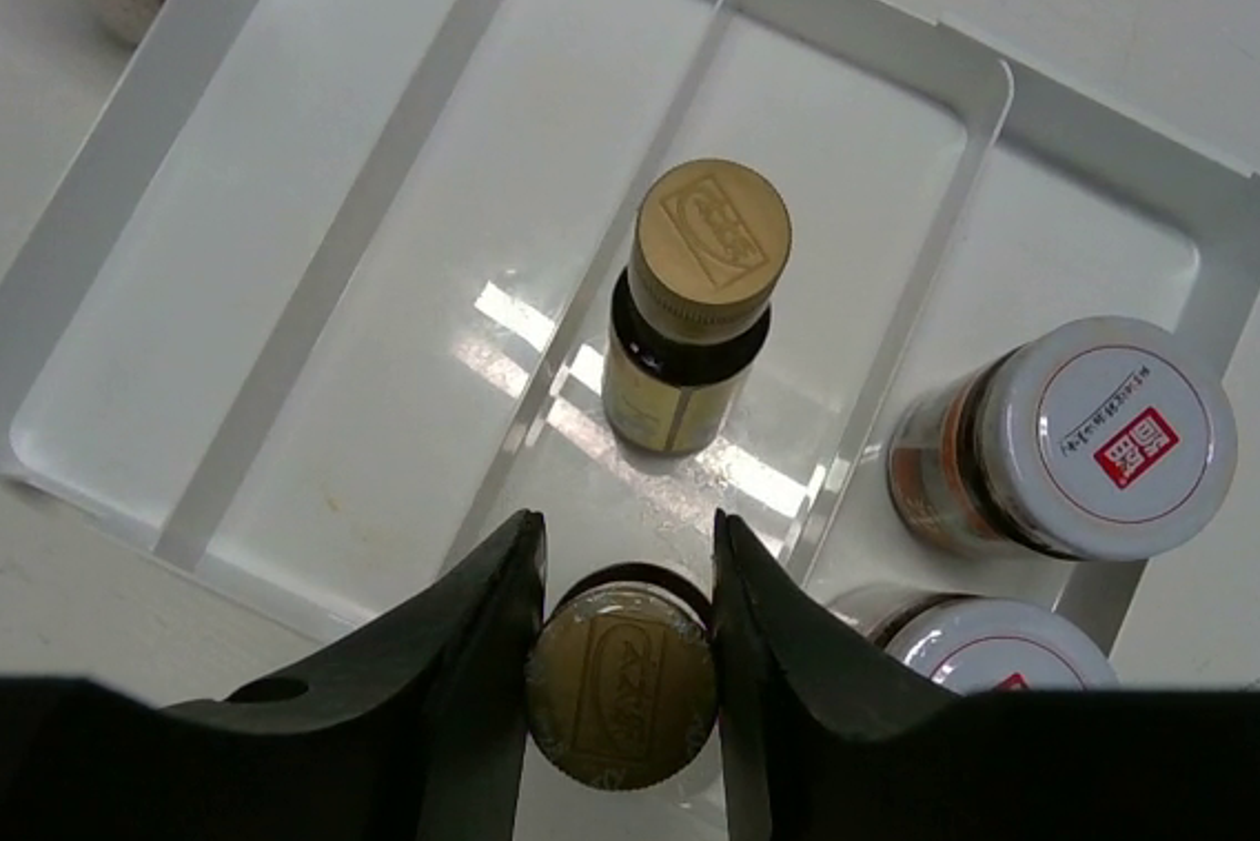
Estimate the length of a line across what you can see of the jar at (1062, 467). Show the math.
Physical span ≈ 5.8 cm
Endpoints: (1062, 327), (1062, 558)
Span in the image = 558 − 327 = 231 px
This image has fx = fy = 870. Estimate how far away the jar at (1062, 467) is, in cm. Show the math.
Distance = focal length × physical span / span in the image = 870 × 5.8 / 231 = 21.8 cm
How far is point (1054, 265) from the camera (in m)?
0.32
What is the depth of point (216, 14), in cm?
29.9
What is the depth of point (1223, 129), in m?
0.33
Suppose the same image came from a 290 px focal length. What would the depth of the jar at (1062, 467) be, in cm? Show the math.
Distance = focal length × physical span / span in the image = 290 × 5.8 / 231 = 7.3 cm
